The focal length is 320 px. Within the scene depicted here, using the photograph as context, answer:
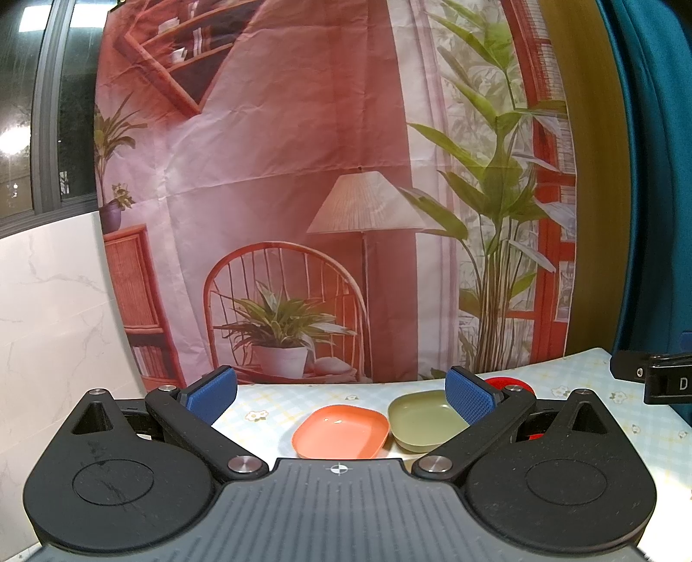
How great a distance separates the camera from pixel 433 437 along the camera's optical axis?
0.49m

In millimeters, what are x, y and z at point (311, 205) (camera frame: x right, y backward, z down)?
(-58, -660, -181)

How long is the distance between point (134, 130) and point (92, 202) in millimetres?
328

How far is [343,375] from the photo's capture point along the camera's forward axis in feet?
2.55

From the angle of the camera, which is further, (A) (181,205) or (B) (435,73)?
(A) (181,205)

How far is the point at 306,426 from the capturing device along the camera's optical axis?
528mm

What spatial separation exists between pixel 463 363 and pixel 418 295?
0.696 feet

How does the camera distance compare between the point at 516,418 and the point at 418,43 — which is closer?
the point at 516,418

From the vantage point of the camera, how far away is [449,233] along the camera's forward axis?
25.24 inches

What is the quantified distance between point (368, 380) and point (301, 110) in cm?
64.3

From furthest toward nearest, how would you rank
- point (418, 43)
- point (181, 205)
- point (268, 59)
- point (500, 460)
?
point (181, 205)
point (268, 59)
point (418, 43)
point (500, 460)

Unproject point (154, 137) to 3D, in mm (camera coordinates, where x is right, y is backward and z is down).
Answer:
(-468, -653, -391)

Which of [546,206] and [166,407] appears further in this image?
[546,206]

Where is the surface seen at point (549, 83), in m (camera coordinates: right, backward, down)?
(0.471, -0.495, -0.467)

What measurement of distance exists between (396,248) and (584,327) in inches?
21.65

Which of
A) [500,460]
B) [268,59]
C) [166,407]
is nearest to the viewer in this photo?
[500,460]

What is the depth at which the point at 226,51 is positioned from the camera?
565 mm

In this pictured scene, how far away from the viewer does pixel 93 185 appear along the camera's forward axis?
0.78 meters

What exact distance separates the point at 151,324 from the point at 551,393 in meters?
1.01

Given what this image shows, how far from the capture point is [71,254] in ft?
2.46

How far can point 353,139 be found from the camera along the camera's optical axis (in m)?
0.61

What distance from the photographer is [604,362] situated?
1.851 ft

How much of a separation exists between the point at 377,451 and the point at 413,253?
0.40 meters
